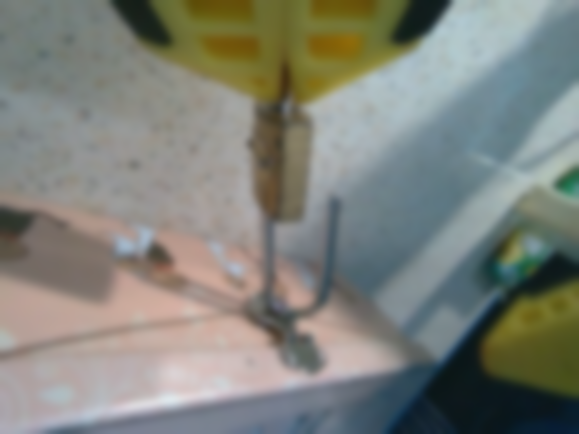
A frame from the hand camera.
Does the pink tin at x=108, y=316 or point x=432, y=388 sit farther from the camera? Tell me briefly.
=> Point x=432, y=388 is further away.
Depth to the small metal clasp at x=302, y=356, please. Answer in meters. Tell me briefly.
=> Roughly 0.117 meters.
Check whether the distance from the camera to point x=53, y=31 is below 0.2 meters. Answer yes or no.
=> yes
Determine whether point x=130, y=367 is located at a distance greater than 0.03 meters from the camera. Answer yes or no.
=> yes
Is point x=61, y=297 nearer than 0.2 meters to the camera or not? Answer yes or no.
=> yes
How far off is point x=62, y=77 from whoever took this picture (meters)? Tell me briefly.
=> The depth is 0.106 meters.
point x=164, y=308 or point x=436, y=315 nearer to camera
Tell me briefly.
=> Point x=164, y=308 is nearer.
